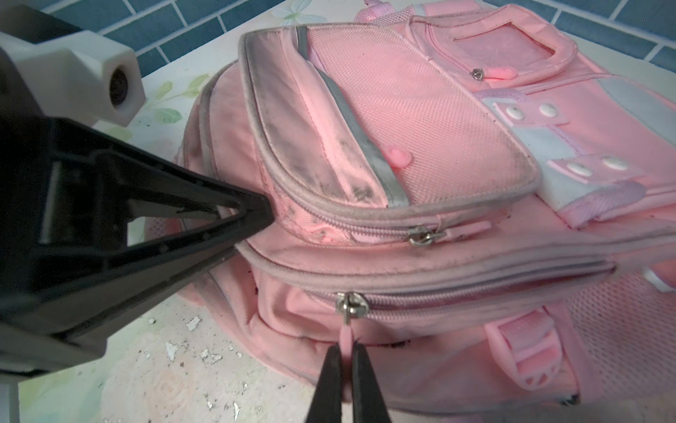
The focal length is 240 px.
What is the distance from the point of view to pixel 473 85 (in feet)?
0.651

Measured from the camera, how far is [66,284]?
66 millimetres

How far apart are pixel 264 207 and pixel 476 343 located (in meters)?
0.130

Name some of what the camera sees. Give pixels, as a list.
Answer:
- metal slider (349, 304)

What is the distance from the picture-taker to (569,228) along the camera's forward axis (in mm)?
130

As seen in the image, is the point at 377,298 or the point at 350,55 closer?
the point at 377,298

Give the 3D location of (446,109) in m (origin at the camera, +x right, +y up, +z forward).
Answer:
(0.068, 0.069, 0.158)

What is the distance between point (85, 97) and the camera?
102 mm

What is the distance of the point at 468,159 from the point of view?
0.135 metres

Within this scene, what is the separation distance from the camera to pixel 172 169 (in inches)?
4.05

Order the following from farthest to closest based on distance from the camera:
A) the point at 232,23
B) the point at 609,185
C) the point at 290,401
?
1. the point at 232,23
2. the point at 290,401
3. the point at 609,185

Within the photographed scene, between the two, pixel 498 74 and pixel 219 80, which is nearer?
pixel 219 80

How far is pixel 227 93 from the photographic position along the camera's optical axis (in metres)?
0.174

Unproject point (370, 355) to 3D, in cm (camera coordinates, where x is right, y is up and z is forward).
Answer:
(1.3, -6.0, 11.4)

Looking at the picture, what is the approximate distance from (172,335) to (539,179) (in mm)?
295

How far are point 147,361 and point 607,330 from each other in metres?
0.323

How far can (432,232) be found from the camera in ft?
0.362

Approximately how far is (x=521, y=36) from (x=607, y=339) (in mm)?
284
